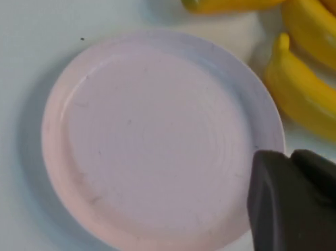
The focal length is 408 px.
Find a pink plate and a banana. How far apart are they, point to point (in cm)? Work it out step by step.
Pink plate: pixel (159, 137), depth ≈ 32.2 cm
Banana: pixel (304, 97), depth ≈ 32.4 cm
Difference across the image ≈ 11.8 cm
Depth difference = 32.4 - 32.2 = 0.2 cm
Straight-line distance = sqrt(difference across the image^2 + depth difference^2) = sqrt(11.8^2 + 0.2^2) = 11.8 cm
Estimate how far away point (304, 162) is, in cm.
10.2
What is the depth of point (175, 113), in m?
0.332
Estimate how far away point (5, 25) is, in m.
0.353
